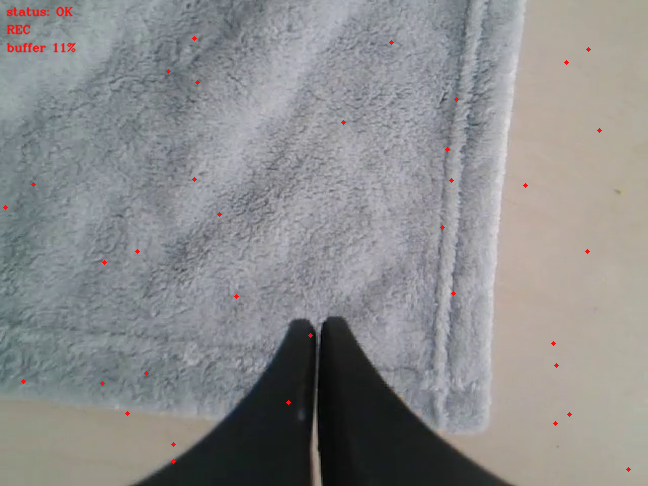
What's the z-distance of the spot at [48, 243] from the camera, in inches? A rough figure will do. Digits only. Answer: 7
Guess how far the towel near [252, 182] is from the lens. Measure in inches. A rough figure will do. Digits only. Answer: 7
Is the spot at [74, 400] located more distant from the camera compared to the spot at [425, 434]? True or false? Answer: True
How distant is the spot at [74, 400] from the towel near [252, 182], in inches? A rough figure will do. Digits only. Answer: 4
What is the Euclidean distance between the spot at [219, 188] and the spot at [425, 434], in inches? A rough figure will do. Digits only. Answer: 5
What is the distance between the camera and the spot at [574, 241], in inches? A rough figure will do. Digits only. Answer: 8
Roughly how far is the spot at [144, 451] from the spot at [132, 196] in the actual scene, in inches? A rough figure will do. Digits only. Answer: 3
